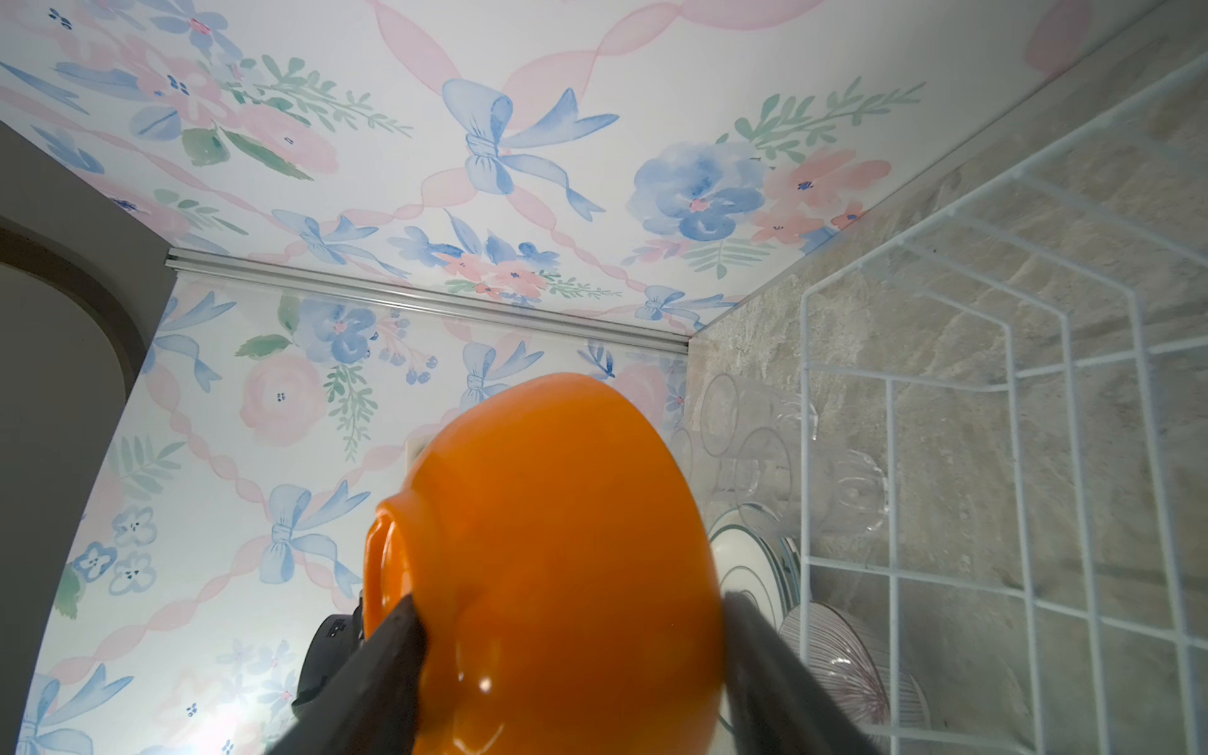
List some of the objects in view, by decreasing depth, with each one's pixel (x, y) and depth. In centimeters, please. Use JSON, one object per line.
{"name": "clear drinking glass", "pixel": [733, 408], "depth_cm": 58.9}
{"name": "black plastic object", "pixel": [338, 637], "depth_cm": 26.8}

